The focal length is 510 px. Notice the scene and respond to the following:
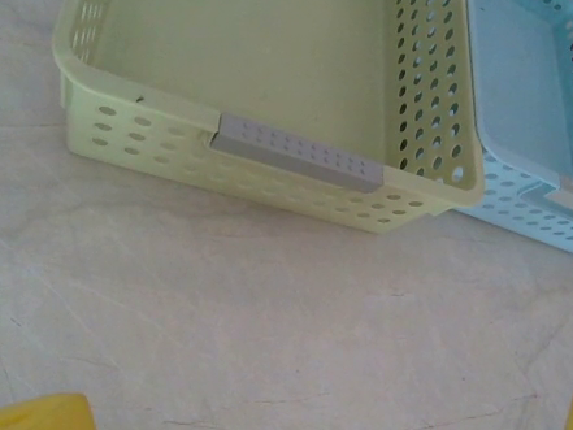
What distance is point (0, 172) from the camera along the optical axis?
0.248 m

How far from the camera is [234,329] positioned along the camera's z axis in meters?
0.266

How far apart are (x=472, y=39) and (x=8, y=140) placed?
0.260 m

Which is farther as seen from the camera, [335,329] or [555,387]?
[555,387]

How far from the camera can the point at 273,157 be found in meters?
0.220

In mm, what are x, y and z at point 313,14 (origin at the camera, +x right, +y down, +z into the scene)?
(20, -145, 372)

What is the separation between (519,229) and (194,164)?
25.1 cm

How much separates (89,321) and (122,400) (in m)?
0.039

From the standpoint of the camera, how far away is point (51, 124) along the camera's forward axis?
266 mm

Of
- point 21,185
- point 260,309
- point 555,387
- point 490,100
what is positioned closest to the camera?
point 21,185

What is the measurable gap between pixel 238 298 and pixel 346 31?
0.221 metres

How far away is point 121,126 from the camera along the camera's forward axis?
228 mm

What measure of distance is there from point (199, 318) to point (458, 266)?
185 mm

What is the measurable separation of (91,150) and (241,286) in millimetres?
101

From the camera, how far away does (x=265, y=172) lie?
0.254m

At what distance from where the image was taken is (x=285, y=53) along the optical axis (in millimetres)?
347

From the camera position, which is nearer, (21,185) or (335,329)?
(21,185)

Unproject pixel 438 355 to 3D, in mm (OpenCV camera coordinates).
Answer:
(96, 89, 313)

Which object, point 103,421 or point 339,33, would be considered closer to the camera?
point 103,421

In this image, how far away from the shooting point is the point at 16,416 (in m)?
0.083

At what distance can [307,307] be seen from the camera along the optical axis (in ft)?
0.945

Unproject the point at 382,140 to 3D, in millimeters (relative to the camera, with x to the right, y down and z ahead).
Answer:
(68, -52, 355)

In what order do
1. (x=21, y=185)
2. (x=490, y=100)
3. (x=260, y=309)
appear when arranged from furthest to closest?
(x=490, y=100), (x=260, y=309), (x=21, y=185)
